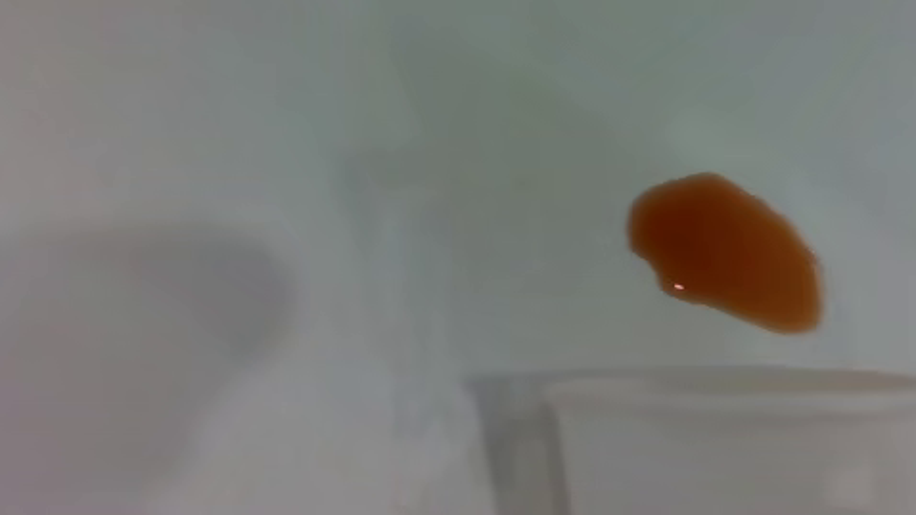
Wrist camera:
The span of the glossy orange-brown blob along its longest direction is 1.9 in.
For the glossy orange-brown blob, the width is 1.1 in.
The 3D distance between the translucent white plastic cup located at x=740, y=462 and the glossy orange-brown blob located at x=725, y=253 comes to 1.8 in.
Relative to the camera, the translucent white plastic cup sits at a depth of 10.0 in.
